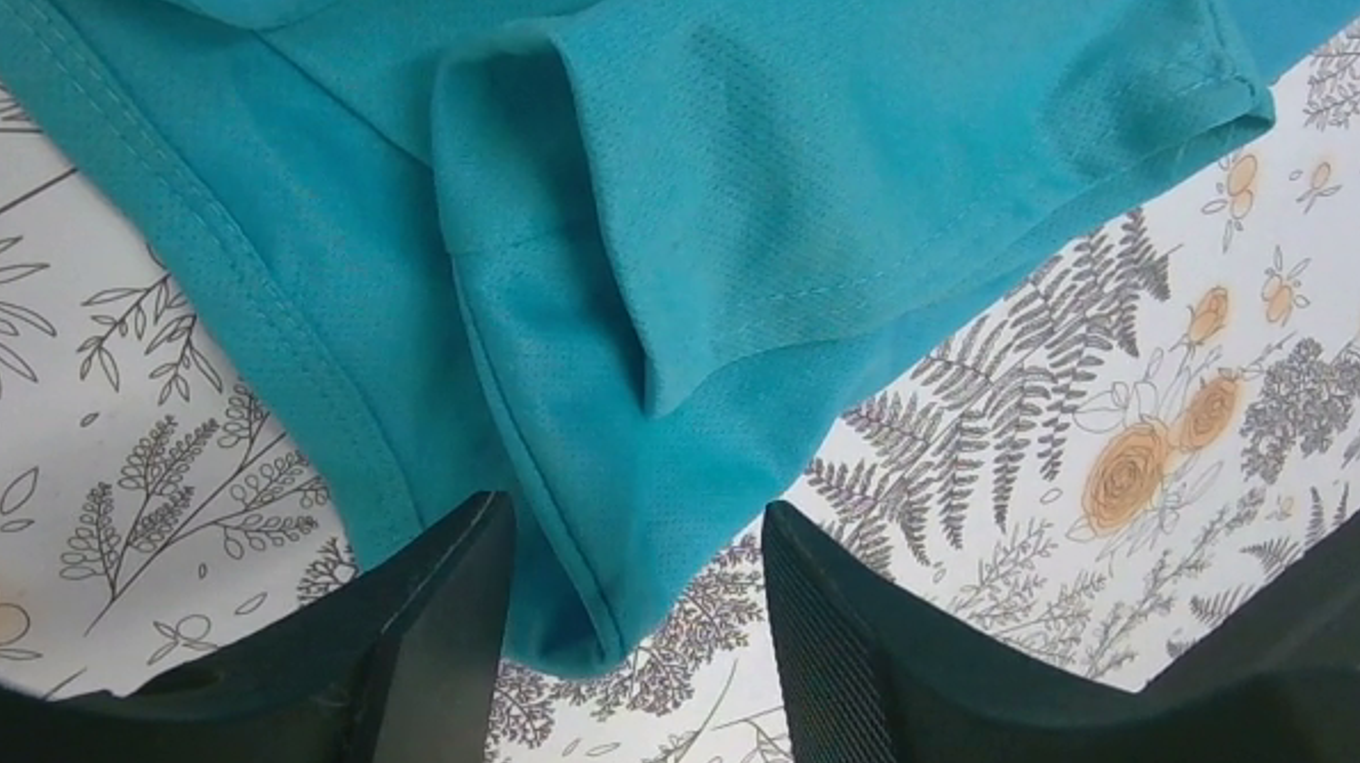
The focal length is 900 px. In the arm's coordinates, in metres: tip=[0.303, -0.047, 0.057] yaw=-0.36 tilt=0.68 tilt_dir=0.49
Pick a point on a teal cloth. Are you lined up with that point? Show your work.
Teal cloth: pixel (561, 172)
Where the gripper would land if it went straight down: (611, 498)
Offset right in the picture ≈ -0.003 m
Offset up in the picture ≈ 0.054 m
Picture right, in the arm's axes = (cos(yaw), sin(yaw)) = (cos(-0.36), sin(-0.36)) = (0.936, -0.352)
Picture up, in the arm's axes = (-sin(yaw), cos(yaw)) = (0.352, 0.936)
Move = offset right × picture right + offset up × picture up = -0.003 × (0.936, -0.352) + 0.054 × (0.352, 0.936) = (0.016, 0.052) m
New position = tip + move = (0.303, -0.047) + (0.016, 0.052) = (0.319, 0.005) m
Length of the move = √(0.016² + 0.052²) = 0.054 m
Lined up (within 0.02 m)? 0.054 ≥ 0.02, so no
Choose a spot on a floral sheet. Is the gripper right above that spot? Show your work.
Floral sheet: pixel (1155, 423)
Where the gripper would land if it went straight down: (611, 498)
Offset right in the picture ≈ 0.212 m
Offset up in the picture ≈ -0.040 m (measured in the arm's xy plane; from this camera angle, the point appears above the landing spot)
Picture right, in the arm's axes = (cos(yaw), sin(yaw)) = (cos(-0.36), sin(-0.36)) = (0.936, -0.352)
Picture up, in the arm's axes = (-sin(yaw), cos(yaw)) = (0.352, 0.936)
Move = offset right × picture right + offset up × picture up = 0.212 × (0.936, -0.352) + (-0.040) × (0.352, 0.936) = (0.184, -0.112) m
New position = tip + move = (0.303, -0.047) + (0.184, -0.112) = (0.487, -0.159) m
Length of the move = √(0.184² + (-0.112)²) = 0.215 m
Lined up (within 0.02 m)? 0.215 ≥ 0.02, so no
